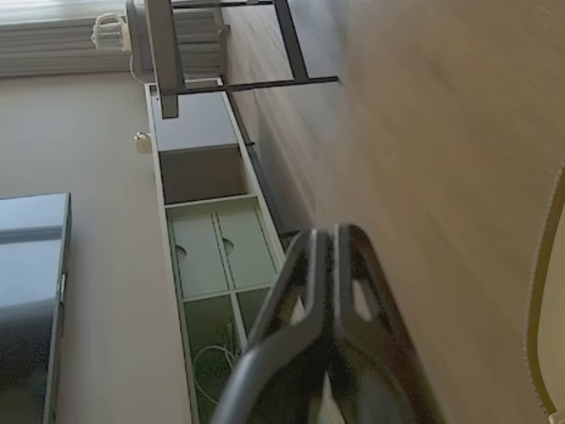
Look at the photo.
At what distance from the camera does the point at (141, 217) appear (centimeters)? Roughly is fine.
Around 243 cm

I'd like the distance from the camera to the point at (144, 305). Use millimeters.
Around 2096 mm

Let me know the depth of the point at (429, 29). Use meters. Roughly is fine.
Around 1.04 m

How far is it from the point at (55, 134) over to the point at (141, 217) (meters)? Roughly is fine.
Around 0.80 m

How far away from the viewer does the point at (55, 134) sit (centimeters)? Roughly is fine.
Around 290 cm

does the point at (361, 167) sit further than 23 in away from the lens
Yes

